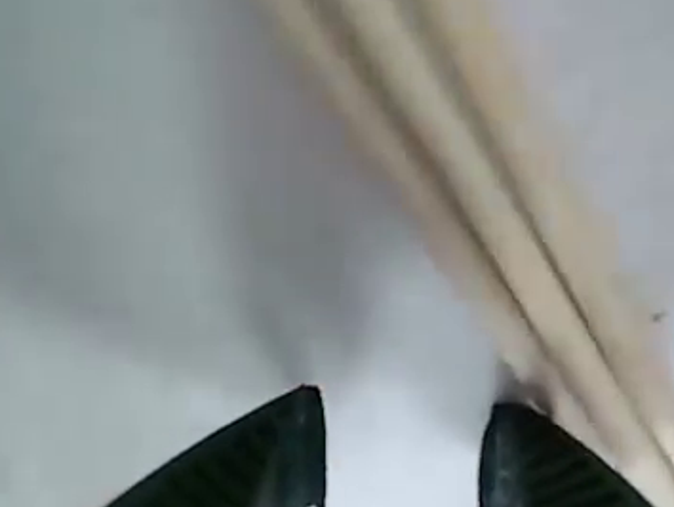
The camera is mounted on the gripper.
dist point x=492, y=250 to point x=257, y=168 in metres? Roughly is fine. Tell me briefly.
Approximately 0.03 m.
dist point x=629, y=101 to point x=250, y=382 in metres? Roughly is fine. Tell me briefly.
Approximately 0.07 m.
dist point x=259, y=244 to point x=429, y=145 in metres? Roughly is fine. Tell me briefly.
Approximately 0.03 m.
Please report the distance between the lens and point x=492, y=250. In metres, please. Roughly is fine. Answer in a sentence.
It's about 0.11 m away.
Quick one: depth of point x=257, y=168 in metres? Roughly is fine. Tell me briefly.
Roughly 0.11 m from the viewpoint.
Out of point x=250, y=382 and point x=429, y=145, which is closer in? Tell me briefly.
Point x=429, y=145.
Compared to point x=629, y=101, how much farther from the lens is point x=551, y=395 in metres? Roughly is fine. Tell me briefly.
Just about 0.02 m.
